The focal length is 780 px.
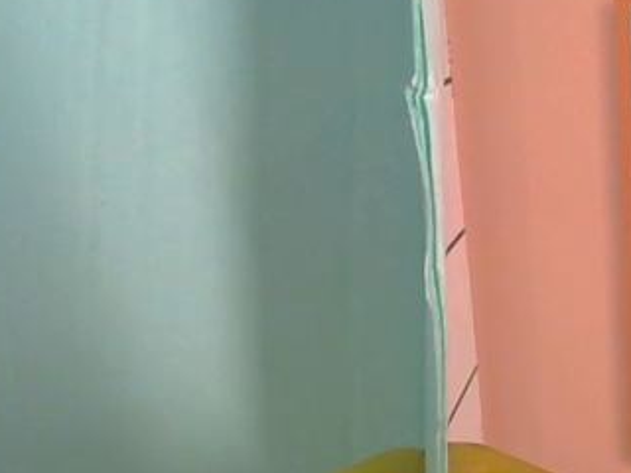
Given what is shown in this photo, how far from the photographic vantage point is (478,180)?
528 millimetres

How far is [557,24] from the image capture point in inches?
18.88

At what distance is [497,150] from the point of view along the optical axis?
1.699 ft

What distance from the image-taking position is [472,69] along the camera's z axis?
507mm

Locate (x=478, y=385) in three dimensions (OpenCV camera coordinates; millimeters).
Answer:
(118, 107, 557)

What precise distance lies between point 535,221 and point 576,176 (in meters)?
0.043

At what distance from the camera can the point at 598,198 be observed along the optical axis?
1.645ft

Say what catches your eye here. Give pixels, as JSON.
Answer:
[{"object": "upright box wall", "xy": [123, 215]}]

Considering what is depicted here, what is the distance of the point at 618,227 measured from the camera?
50.2 centimetres

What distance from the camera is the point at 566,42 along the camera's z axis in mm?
480

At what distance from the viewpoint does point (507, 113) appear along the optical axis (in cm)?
50.8

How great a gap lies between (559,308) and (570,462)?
12.2cm

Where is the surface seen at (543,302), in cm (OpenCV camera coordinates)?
(16.1, 4.7, 53.8)
